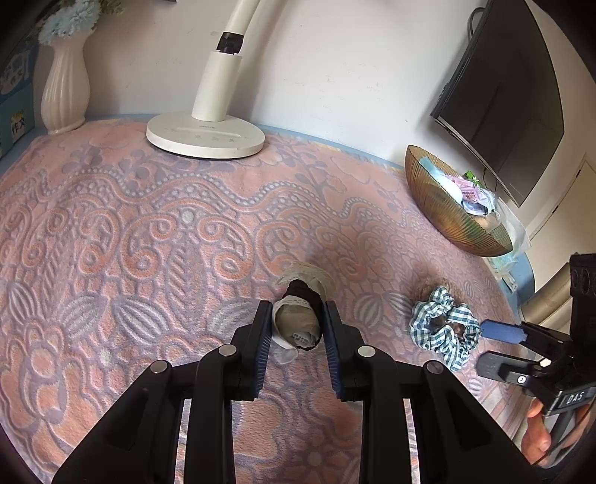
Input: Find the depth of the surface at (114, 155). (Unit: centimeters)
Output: Estimated at 16.6 cm.
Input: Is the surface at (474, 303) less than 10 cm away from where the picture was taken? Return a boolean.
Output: false
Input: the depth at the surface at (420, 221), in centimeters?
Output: That's 31.0 cm.
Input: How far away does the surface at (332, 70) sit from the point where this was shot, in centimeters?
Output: 31.1 cm or so.
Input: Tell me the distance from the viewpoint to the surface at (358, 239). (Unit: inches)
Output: Around 8.6 in.
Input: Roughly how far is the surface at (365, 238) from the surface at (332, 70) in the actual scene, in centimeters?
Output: 31.8 cm
